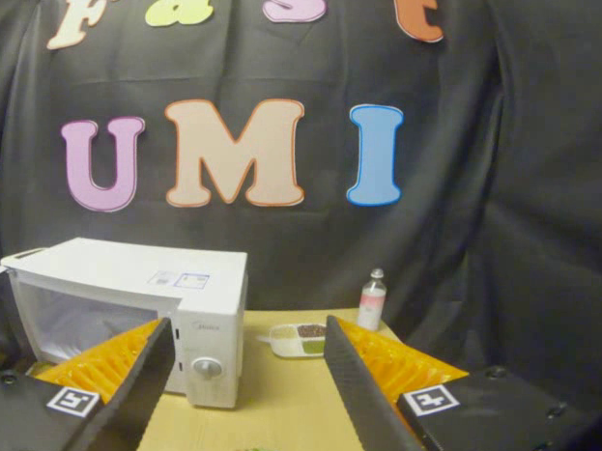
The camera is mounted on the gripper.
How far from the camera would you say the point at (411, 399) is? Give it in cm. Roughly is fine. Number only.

8

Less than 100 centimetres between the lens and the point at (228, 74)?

Yes.

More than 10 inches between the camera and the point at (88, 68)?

Yes.

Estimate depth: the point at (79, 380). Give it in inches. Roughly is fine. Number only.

3

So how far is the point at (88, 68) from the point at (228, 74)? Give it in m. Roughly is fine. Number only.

0.45

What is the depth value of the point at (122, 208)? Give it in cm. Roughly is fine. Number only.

75

